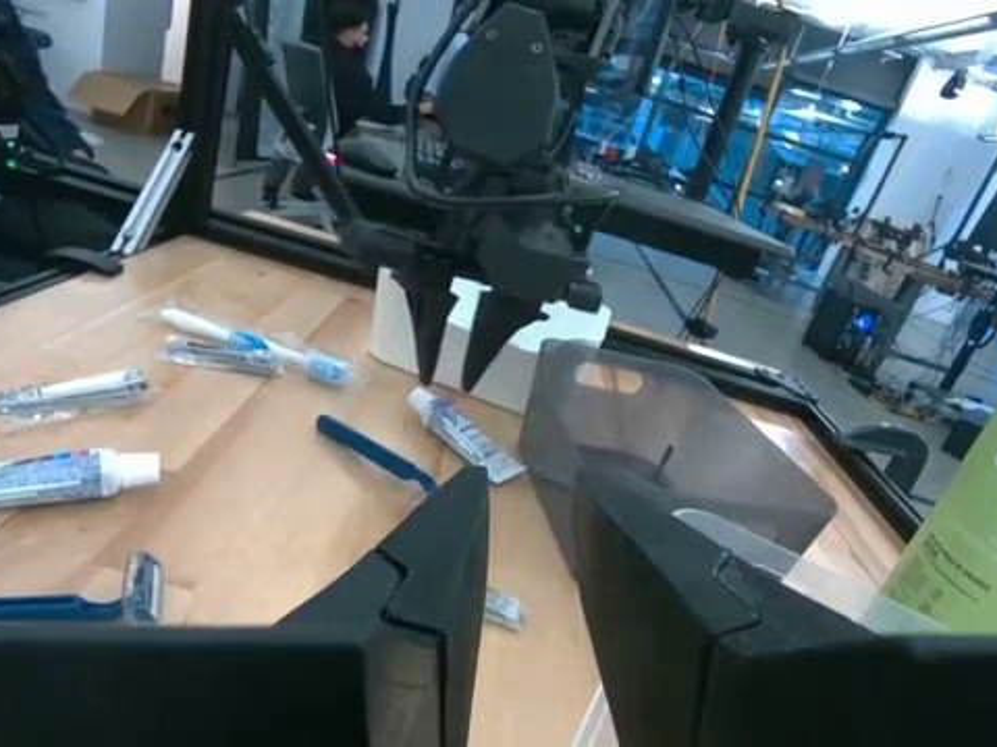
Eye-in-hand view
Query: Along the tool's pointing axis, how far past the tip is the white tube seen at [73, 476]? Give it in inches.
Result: 7.4 inches
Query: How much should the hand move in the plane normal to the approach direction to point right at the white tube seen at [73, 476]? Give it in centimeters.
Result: left: 20.6 centimeters, then down: 10.2 centimeters
